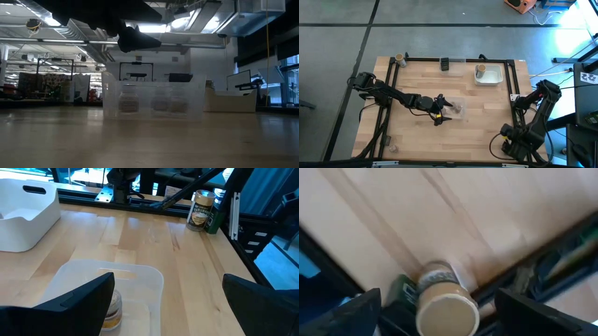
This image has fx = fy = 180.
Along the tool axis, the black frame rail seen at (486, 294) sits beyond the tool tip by 0.135 m.
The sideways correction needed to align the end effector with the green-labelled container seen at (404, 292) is 0.037 m to the left.
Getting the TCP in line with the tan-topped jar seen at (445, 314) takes 0.008 m to the right and 0.044 m down.
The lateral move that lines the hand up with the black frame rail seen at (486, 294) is 0.080 m to the right.
